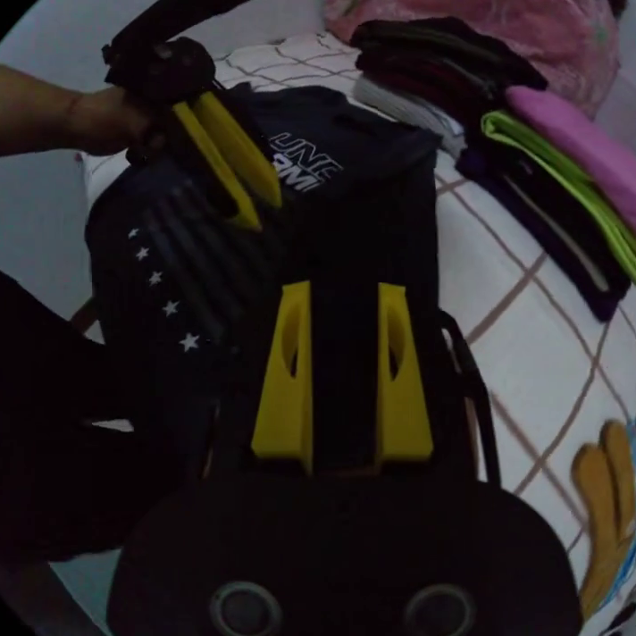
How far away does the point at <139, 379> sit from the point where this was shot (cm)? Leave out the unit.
31.9

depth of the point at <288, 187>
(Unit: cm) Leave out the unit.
42.0

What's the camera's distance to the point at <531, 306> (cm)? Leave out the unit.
34.2

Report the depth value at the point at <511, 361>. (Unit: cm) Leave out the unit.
30.9

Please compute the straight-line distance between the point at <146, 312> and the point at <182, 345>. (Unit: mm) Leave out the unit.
95

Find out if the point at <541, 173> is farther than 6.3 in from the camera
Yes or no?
Yes.

